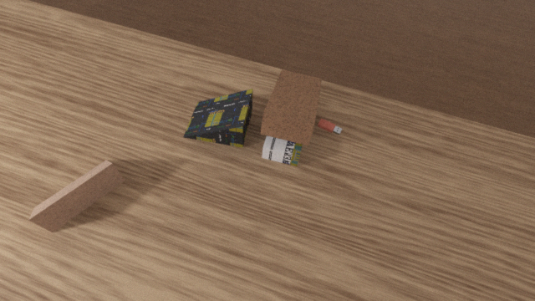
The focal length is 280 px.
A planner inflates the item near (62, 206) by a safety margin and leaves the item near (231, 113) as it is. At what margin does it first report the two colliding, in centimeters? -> 10.1cm
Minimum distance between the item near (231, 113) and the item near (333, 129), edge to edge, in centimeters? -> 11.1cm
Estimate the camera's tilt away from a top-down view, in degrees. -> 34 degrees
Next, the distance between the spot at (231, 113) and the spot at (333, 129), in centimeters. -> 16.7cm
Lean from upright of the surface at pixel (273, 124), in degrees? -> 15 degrees
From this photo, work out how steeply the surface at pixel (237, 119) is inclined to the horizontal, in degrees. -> 29 degrees
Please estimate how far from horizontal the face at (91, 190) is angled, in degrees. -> 90 degrees
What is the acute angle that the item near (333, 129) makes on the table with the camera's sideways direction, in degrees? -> 29 degrees
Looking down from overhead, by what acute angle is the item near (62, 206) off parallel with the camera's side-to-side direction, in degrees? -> 48 degrees
